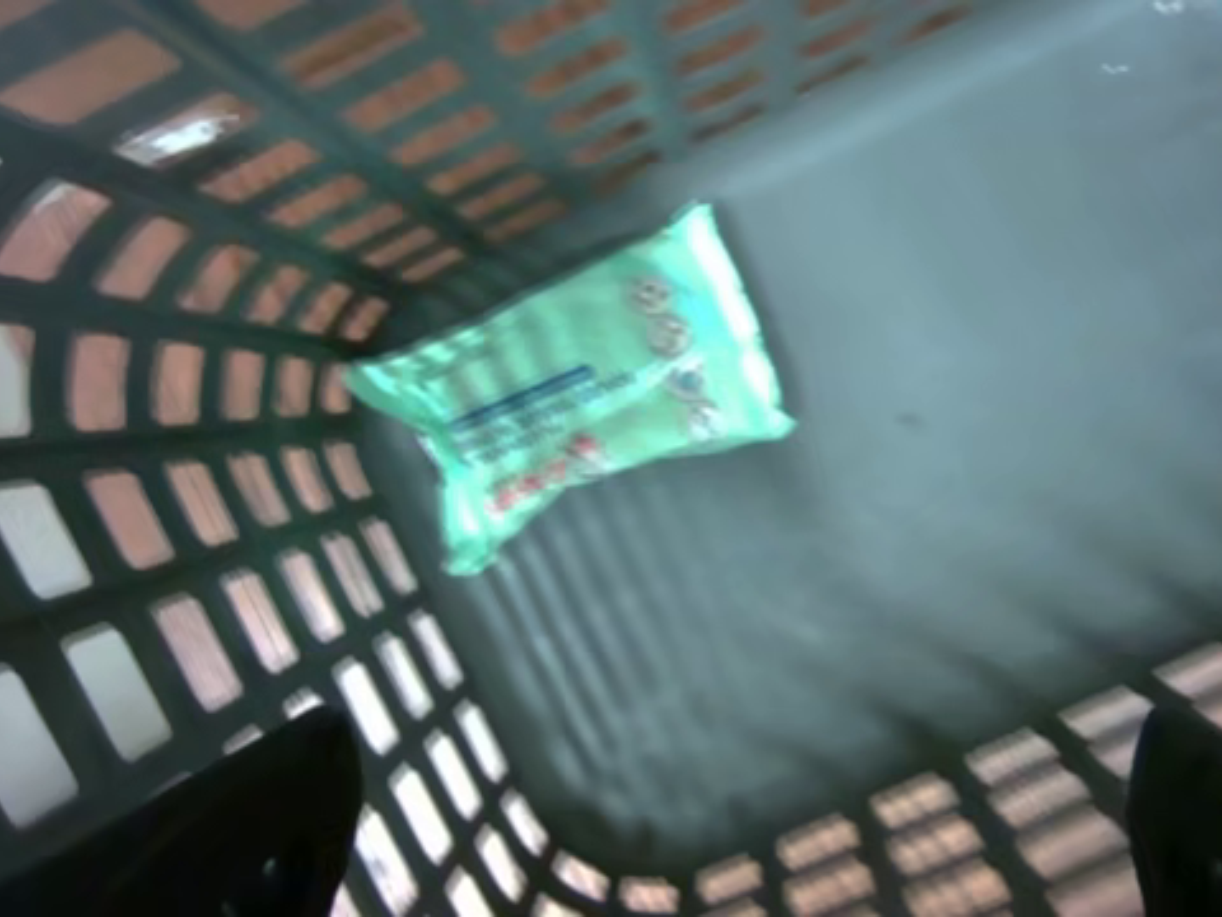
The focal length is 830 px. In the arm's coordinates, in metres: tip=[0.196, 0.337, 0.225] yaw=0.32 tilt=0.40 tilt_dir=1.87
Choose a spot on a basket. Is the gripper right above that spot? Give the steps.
Basket: at (1131, 230)
Spot straight below the gripper: (724, 518)
Gap right in the picture: about 0.143 m
Gap up in the picture: about 0.103 m
Picture right, in the arm's axes = (cos(yaw), sin(yaw)) = (cos(0.32), sin(0.32)) = (0.949, 0.315)
Picture up, in the arm's axes = (-sin(yaw), cos(yaw)) = (-0.315, 0.949)
Move = gap right * picture right + gap up * picture up = 0.143 * (0.949, 0.315) + 0.103 * (-0.315, 0.949) = (0.103, 0.143) m
Goal = tip + move = (0.196, 0.337) + (0.103, 0.143) = (0.299, 0.480) m
Distance to move = sqrt(0.103^2 + 0.143^2) = 0.176 m
Lined up (within 0.02 m)? 0.176 >= 0.02, so no
